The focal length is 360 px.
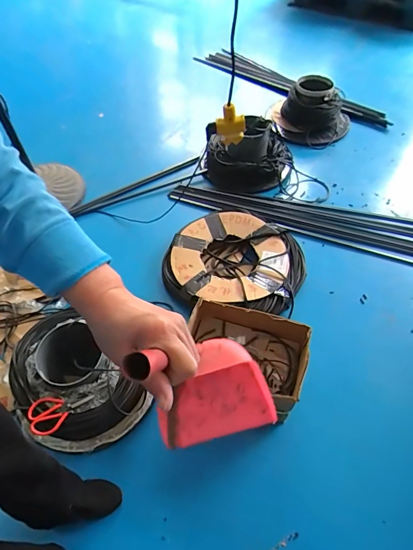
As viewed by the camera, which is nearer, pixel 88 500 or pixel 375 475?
pixel 88 500

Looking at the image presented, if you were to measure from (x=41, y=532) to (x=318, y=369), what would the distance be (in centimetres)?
100.0

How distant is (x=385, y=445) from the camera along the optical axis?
117.3 centimetres

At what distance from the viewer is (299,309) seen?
1.418 metres

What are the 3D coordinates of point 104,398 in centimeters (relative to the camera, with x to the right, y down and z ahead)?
(-29.1, 35.6, 102.1)

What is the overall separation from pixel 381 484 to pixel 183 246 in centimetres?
107.1

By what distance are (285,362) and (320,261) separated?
0.537 m

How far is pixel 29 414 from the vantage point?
0.984 m

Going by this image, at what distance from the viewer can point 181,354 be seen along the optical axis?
0.296 meters

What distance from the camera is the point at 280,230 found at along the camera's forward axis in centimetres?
153.9

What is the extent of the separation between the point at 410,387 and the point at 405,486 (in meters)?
0.310

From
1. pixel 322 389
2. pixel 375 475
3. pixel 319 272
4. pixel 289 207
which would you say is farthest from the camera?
pixel 289 207

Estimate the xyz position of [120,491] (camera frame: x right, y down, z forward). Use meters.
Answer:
(-0.244, 0.612, 1.000)

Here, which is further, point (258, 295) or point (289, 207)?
point (289, 207)

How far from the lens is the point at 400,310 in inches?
53.54

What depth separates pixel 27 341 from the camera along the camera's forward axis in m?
1.133

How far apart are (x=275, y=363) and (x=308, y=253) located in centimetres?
57.6

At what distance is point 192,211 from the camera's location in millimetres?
1702

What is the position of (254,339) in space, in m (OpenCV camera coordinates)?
(0.159, 0.212, 1.184)

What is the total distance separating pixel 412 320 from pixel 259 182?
2.891ft

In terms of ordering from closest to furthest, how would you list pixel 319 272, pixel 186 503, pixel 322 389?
pixel 186 503 → pixel 322 389 → pixel 319 272

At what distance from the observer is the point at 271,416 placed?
834 mm

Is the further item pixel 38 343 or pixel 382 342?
pixel 382 342
